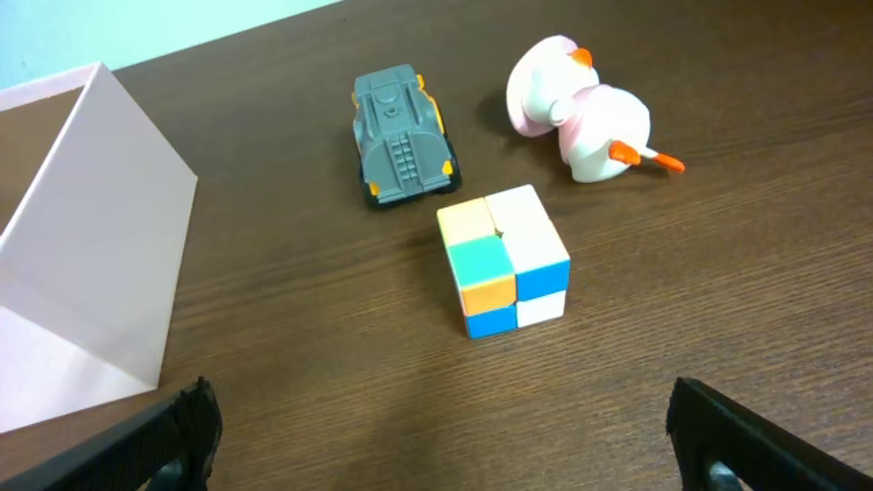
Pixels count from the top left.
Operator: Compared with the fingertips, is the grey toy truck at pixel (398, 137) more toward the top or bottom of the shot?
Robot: Top
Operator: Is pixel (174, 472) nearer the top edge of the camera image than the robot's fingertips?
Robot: No
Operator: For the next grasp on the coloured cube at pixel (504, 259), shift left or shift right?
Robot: Right
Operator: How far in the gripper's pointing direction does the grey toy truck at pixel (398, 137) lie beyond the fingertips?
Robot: Around 17.3 cm
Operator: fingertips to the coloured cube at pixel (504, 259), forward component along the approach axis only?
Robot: Around 10.4 cm
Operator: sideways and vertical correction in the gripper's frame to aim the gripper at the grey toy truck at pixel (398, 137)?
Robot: Left 1.9 cm, then up 2.4 cm
